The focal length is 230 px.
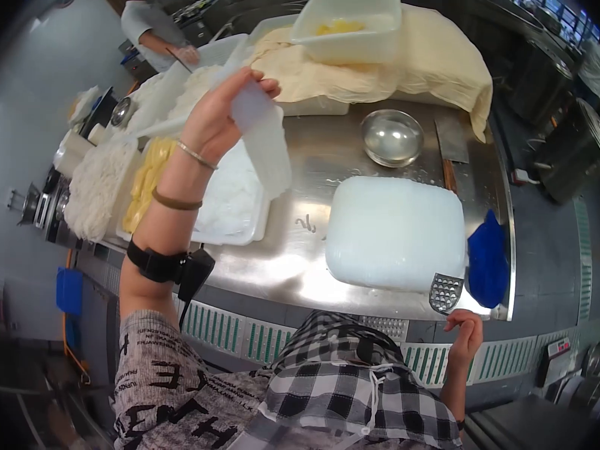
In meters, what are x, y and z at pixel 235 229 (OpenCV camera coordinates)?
(-0.171, 0.011, 0.599)

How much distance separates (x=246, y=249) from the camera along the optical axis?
0.623 meters

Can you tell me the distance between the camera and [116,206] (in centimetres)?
59.2

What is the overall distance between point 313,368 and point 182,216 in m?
0.229

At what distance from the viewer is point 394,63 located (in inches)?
18.27

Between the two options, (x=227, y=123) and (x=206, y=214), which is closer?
(x=227, y=123)

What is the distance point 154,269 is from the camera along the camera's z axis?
0.735ft

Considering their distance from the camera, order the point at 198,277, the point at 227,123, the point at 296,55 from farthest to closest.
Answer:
1. the point at 296,55
2. the point at 198,277
3. the point at 227,123

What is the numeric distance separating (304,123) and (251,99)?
1.452 ft

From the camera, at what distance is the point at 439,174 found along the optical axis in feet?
1.819

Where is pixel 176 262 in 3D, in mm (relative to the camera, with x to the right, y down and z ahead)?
(-149, 45, 247)

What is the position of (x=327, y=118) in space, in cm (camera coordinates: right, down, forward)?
(8.5, -33.9, 68.0)

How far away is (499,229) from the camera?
0.465m

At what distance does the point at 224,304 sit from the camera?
1338mm

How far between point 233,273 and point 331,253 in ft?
0.913

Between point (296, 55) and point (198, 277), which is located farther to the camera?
point (296, 55)

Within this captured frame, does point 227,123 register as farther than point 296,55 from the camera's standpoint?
No

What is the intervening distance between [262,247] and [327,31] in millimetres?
706

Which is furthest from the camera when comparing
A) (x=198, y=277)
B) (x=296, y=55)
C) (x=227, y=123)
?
(x=296, y=55)

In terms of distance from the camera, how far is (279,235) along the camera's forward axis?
615 mm

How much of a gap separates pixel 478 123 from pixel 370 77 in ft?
1.320

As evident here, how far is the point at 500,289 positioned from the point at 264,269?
644 millimetres

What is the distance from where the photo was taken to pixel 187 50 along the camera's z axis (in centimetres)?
74.7
